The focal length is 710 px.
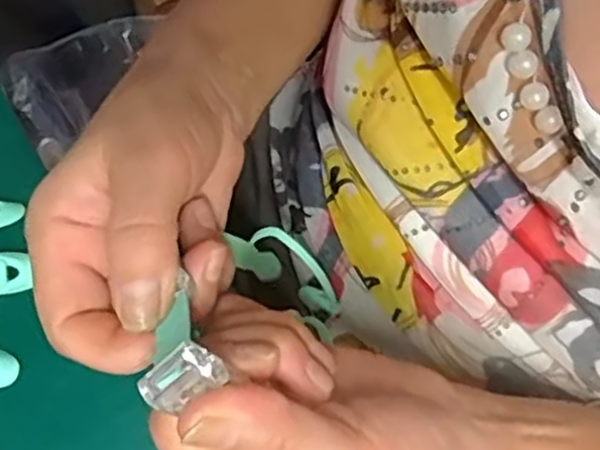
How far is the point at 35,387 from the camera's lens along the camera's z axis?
280 mm

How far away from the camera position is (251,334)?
218 mm

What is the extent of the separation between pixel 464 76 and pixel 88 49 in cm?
56.6

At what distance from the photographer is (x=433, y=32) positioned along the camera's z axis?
0.855 feet

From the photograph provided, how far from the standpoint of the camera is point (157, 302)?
21.4 cm

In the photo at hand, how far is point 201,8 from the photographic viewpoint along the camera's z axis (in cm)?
28.7

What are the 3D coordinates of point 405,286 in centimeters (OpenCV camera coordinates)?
(5.2, 3.0, 34.8)

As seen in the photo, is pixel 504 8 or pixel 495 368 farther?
pixel 495 368

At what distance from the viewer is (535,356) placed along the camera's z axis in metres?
0.31

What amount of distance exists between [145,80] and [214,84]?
0.094 feet

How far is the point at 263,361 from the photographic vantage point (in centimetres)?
20.3

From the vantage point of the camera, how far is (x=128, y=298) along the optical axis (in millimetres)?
212

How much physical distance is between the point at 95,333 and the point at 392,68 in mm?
161

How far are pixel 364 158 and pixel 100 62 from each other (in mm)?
490

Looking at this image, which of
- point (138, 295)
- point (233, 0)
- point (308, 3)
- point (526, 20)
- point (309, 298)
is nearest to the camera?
point (138, 295)

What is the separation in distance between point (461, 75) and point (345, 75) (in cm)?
7.6

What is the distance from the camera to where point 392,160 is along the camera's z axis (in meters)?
0.31

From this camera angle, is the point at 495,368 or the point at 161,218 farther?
the point at 495,368

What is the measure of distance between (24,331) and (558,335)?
0.22 meters

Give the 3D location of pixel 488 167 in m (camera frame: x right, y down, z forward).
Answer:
(0.073, -0.022, 0.276)

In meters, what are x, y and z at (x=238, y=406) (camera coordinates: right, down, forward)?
(-0.016, 0.047, 0.185)

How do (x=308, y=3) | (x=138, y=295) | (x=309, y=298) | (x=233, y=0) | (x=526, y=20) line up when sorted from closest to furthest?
(x=138, y=295)
(x=526, y=20)
(x=233, y=0)
(x=308, y=3)
(x=309, y=298)
